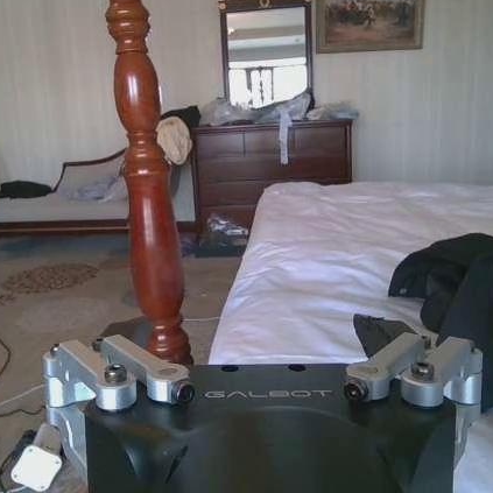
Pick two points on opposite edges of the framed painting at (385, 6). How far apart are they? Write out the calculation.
Physical span ≈ 81.7 cm
Edge pixels: (316, 10), (424, 5)
Span in the image = √((424 - 316)² + (10 - 5)²) = 108 px
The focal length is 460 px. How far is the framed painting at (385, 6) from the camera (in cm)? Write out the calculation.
Distance = focal length × physical span / span in the image = 460 × 81.7 / 108 = 348.0 cm
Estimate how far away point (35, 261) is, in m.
3.317
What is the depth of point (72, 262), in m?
3.236
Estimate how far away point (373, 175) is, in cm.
378.4
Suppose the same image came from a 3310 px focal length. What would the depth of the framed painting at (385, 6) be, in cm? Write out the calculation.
Distance = focal length × physical span / span in the image = 3310 × 81.7 / 108 = 2504.0 cm
